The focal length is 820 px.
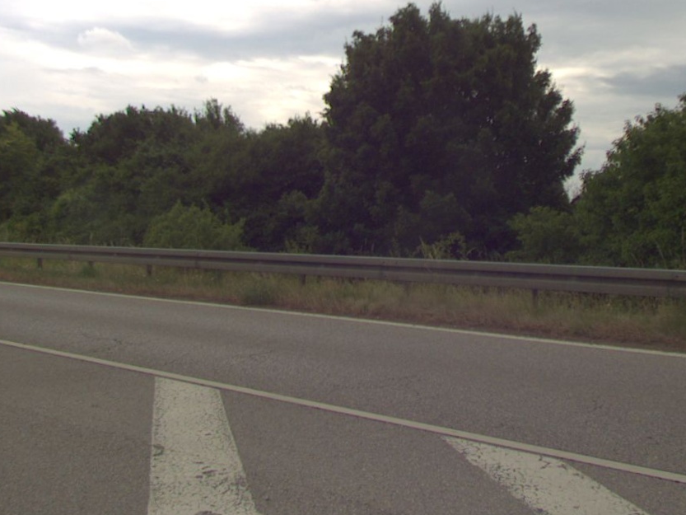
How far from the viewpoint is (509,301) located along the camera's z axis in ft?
34.2

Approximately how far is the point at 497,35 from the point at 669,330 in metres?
16.6

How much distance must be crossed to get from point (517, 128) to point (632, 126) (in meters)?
6.80

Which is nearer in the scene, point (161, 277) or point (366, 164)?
point (161, 277)

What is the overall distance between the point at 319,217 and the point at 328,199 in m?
1.04

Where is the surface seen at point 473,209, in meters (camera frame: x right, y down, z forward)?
(3.75, -1.36, 23.77)

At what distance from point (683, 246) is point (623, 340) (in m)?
4.91

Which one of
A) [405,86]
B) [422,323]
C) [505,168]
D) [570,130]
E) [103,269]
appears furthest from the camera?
[570,130]

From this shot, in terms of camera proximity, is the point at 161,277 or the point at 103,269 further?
the point at 103,269

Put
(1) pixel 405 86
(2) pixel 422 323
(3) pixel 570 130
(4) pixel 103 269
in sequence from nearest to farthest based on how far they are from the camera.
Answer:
(2) pixel 422 323 → (4) pixel 103 269 → (1) pixel 405 86 → (3) pixel 570 130

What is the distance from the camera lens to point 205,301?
12997 mm

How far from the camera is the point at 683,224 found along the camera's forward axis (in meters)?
12.9

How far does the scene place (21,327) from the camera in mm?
10519

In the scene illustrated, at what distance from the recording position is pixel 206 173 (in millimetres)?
28679

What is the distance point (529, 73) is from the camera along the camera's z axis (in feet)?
77.1

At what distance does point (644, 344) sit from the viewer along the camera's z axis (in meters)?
8.52

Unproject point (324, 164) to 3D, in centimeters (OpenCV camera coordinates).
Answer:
(-62, -288, 2601)

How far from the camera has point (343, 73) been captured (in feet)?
83.3

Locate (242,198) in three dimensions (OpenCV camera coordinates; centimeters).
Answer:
(-364, -206, 2960)

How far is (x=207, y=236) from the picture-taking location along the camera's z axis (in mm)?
17208

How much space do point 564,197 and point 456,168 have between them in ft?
13.6

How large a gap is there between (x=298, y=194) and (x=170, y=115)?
14503mm

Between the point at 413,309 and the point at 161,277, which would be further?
the point at 161,277
